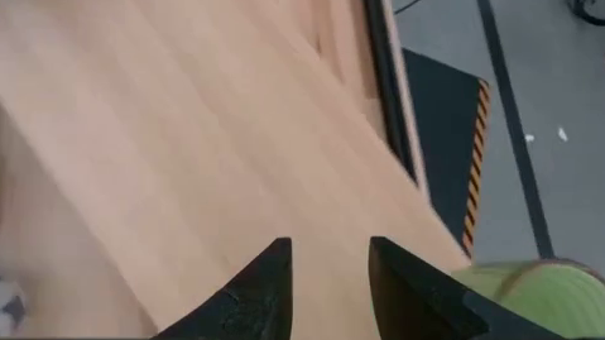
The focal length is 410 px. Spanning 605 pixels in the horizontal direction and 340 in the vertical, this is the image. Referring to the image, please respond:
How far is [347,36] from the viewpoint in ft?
1.660

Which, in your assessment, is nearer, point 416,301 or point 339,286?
point 416,301

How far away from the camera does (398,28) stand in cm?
161.6

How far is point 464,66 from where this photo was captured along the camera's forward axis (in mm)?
1666

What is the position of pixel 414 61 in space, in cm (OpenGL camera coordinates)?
(40.9, 39.4, -150.3)

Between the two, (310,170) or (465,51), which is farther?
(465,51)

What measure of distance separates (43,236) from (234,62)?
24.0 cm

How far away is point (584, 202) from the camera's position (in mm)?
1641

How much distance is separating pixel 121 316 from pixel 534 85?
1.860 metres

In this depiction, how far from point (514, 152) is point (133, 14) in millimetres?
1638

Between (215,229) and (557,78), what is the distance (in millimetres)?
1964

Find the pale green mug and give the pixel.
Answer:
(558, 300)

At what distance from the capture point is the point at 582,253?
1.574 metres

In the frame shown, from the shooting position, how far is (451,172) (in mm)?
1439

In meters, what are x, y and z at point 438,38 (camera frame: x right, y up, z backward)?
(0.549, 0.528, -1.665)

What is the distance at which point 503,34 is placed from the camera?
1.773 meters

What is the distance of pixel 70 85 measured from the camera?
259mm

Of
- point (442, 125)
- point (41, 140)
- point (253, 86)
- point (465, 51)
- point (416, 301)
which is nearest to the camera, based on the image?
point (416, 301)
